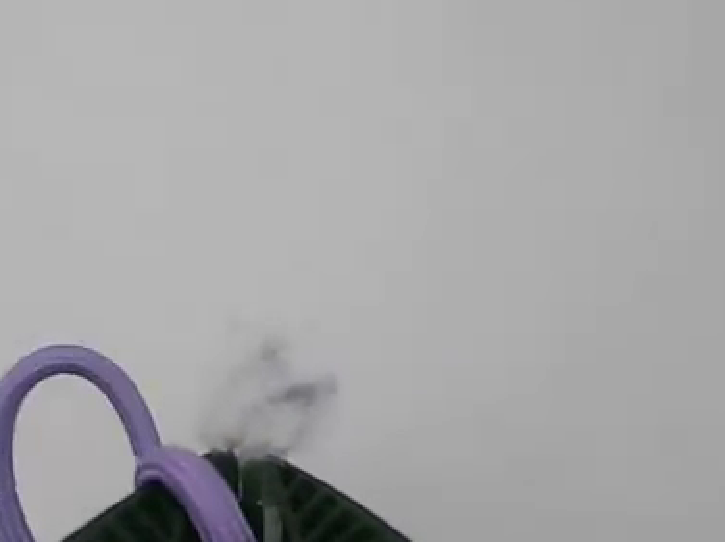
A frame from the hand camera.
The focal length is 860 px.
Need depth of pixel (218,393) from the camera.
It's about 30.4 centimetres away.

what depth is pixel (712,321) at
29.7 centimetres, roughly.

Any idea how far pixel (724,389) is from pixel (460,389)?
About 8.9 centimetres.

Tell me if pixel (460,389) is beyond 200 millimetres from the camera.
Yep

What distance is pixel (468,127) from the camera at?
Its depth is about 27.5 centimetres.

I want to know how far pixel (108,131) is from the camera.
Maybe 27.1 centimetres.

